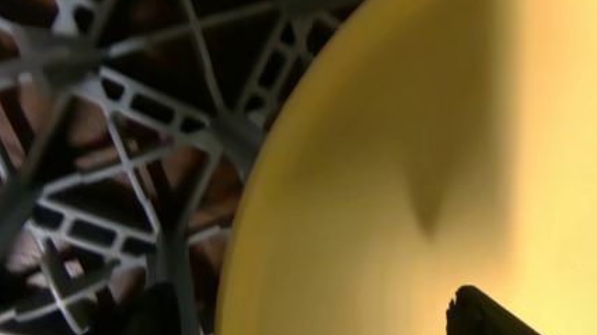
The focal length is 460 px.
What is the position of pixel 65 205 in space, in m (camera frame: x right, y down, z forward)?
(-0.081, 0.013, 0.162)

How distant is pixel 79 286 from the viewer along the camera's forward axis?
0.17 metres

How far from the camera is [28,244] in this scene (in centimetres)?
16.5

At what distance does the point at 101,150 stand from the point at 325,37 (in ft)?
0.31

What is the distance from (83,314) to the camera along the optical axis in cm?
17.2

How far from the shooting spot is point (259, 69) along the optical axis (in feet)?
0.56

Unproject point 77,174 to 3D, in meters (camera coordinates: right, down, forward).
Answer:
(-0.077, 0.002, 0.163)

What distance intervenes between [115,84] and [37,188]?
4.4cm

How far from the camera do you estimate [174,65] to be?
6.52 inches

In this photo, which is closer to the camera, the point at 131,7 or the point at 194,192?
the point at 131,7

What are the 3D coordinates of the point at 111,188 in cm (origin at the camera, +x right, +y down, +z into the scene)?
(-6.8, 0.8, 17.0)

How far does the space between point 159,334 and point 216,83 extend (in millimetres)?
105

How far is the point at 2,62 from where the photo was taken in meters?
0.15

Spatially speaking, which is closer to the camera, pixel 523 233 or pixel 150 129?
pixel 523 233

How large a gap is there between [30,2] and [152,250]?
0.10m

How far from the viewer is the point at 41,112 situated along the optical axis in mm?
156

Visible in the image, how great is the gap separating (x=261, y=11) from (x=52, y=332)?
14.0 cm

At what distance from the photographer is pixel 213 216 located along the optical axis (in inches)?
7.31

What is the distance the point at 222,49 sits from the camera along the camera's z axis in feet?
0.56

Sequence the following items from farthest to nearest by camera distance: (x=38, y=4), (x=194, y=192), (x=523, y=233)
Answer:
(x=194, y=192)
(x=38, y=4)
(x=523, y=233)

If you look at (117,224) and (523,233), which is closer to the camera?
(523,233)

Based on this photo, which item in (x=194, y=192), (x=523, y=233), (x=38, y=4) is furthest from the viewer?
(x=194, y=192)

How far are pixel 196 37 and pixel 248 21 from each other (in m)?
0.02
